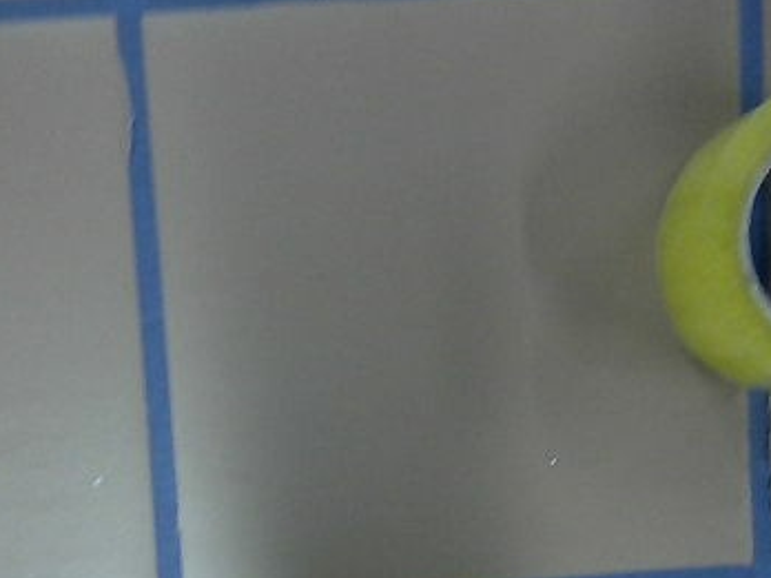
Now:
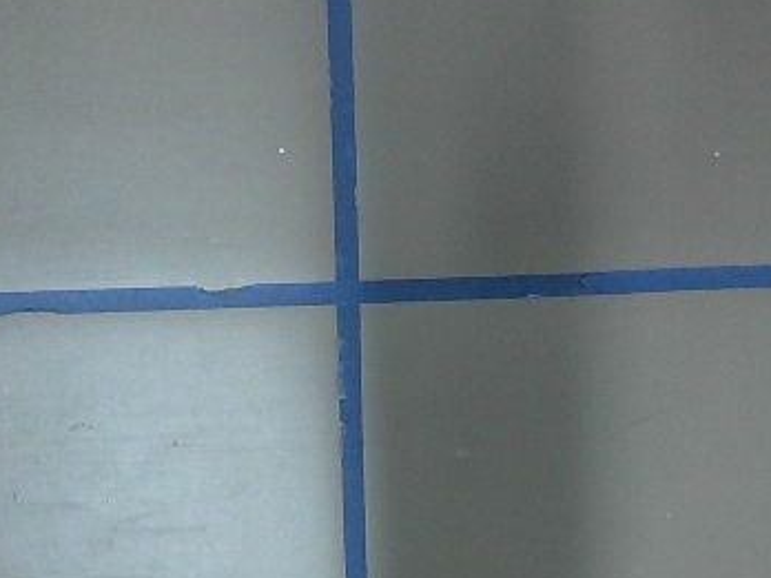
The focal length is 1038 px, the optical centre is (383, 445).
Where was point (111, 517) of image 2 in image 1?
out of view
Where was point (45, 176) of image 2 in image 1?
out of view
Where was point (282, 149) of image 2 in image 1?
[98, 481]
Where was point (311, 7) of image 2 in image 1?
[122, 341]
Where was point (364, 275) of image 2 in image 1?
out of view
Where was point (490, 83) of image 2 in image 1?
[311, 405]
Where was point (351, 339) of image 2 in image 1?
out of view
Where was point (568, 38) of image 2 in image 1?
[387, 358]
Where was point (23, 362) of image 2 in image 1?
out of view
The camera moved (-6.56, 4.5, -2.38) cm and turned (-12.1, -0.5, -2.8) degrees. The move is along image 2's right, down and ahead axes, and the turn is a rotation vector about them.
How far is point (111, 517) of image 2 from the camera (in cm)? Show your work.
In image 1: out of view, so can't triangulate
Estimated depth ≈ 47.0 cm
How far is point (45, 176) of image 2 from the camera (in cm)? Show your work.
In image 1: out of view, so can't triangulate
Estimated depth ≈ 42.8 cm
